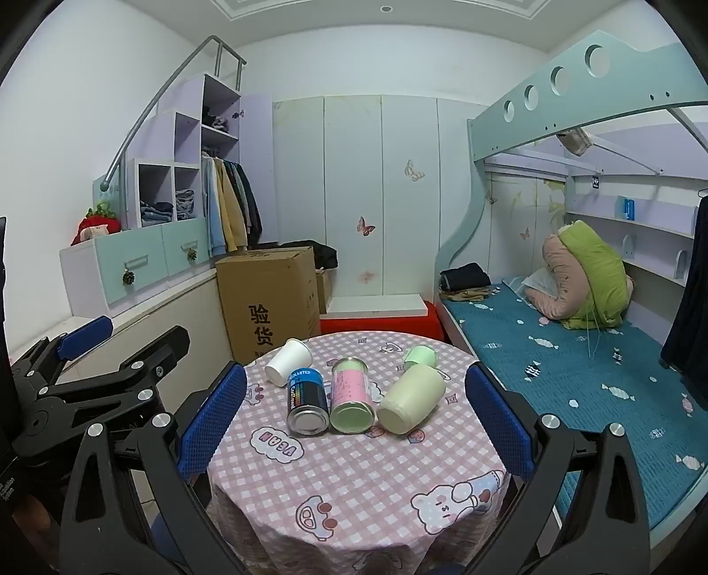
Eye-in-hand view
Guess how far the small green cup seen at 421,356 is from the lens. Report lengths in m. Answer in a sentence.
The estimated depth of the small green cup seen at 421,356 from the camera is 0.505 m.
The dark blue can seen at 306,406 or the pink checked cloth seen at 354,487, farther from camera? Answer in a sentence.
In this photo, of the dark blue can seen at 306,406 and the pink checked cloth seen at 354,487, the more distant one is the dark blue can.
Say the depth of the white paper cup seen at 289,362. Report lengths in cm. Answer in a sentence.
Looking through the camera, the white paper cup seen at 289,362 is about 51.9 cm away.
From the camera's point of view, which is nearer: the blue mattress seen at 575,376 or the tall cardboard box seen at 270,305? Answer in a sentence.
For the blue mattress seen at 575,376 versus the tall cardboard box seen at 270,305, closer to the camera is the blue mattress.
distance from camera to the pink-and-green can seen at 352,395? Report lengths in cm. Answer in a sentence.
From the viewpoint of this photo, the pink-and-green can seen at 352,395 is 38.8 cm away.
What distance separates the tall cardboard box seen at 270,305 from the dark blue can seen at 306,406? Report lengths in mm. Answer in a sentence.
The distance separating the tall cardboard box seen at 270,305 and the dark blue can seen at 306,406 is roughly 957 mm.
